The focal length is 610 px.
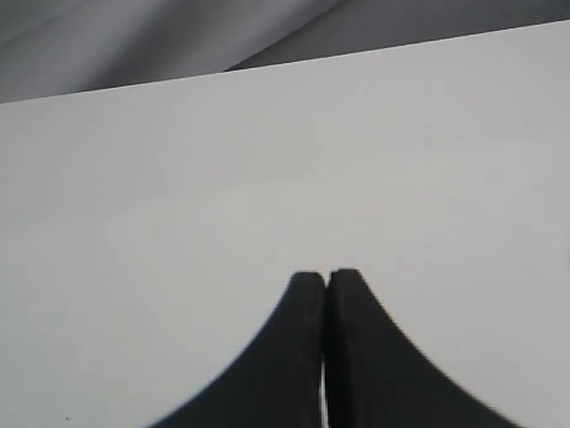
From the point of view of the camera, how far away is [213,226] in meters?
0.450

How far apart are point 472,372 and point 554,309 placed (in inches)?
2.57

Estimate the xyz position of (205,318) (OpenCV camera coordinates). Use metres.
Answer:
(-0.047, 0.063, 0.377)

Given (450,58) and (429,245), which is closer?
(429,245)

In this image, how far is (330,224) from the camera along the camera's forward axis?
1.409ft

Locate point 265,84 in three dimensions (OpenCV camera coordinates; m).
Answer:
(-0.021, -0.136, 0.635)

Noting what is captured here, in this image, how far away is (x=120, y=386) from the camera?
0.346m

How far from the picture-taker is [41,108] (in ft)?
2.182

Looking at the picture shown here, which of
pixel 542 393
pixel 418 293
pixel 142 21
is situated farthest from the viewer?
pixel 142 21

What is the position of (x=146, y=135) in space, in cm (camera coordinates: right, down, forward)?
(-13.0, -7.4, 58.1)

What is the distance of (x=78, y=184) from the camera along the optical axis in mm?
526

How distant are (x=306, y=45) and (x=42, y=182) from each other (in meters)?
0.531

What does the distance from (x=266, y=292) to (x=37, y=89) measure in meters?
0.629

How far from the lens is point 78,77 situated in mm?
874

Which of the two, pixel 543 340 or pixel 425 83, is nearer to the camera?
pixel 543 340

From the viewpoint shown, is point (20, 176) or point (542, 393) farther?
point (20, 176)

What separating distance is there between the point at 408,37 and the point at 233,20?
11.44 inches

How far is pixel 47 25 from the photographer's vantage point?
0.826 meters

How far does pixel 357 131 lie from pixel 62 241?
254 mm

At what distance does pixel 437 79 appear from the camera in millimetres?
585

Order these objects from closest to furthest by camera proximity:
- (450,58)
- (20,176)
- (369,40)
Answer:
(20,176) < (450,58) < (369,40)

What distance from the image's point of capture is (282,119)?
567mm

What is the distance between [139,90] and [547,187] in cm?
43.5
